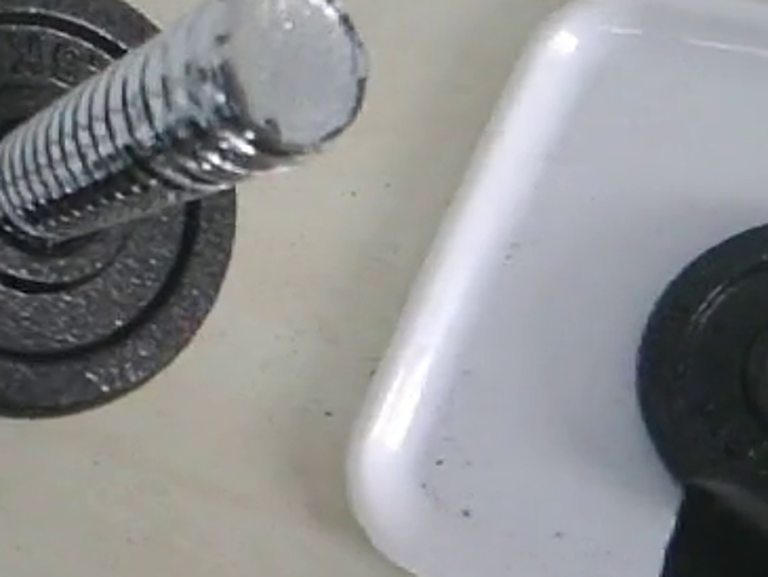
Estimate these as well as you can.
Input: What lateral offset separates the white tray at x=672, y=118 from the gripper's fingertips?
Output: 134 mm right
Input: Would the hand remain short of the white tray following a 300 mm forward move along its axis? Yes or no?
Output: No
